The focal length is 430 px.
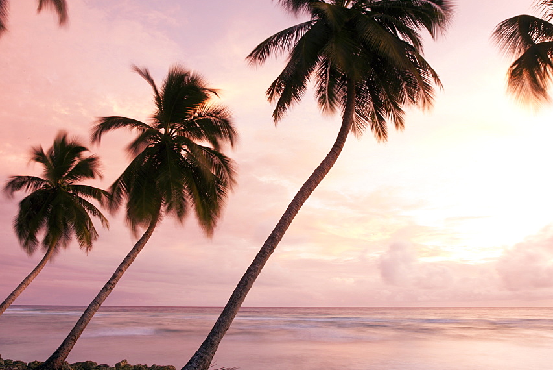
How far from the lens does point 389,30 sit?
11.4m

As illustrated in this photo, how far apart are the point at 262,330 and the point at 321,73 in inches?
1093

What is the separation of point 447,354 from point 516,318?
149 ft

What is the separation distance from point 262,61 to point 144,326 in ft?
110

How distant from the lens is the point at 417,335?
29759 mm

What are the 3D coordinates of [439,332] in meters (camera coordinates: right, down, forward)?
(12.28, 11.10, 32.71)

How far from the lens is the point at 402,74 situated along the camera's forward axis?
1108cm

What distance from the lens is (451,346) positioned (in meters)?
23.1

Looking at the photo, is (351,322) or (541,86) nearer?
(541,86)

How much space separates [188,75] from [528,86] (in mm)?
9382

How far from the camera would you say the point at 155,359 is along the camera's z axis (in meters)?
18.0

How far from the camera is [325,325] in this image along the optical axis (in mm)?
43508

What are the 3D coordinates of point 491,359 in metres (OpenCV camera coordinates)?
(8.97, 7.27, 18.21)

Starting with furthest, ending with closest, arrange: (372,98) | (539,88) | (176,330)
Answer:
1. (176,330)
2. (372,98)
3. (539,88)

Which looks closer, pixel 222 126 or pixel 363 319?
pixel 222 126

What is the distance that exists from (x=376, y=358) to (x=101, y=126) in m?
14.3

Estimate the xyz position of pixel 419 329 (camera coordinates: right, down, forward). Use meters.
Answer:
(11.87, 12.03, 36.19)

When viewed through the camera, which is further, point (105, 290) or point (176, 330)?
point (176, 330)

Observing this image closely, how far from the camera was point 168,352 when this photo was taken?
2010 cm

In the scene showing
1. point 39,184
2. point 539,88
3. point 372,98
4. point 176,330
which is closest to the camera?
point 539,88

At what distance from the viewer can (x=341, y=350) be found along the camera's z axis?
70.0ft

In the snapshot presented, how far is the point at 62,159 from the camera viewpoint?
16.2m

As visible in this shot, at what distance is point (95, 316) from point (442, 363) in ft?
183
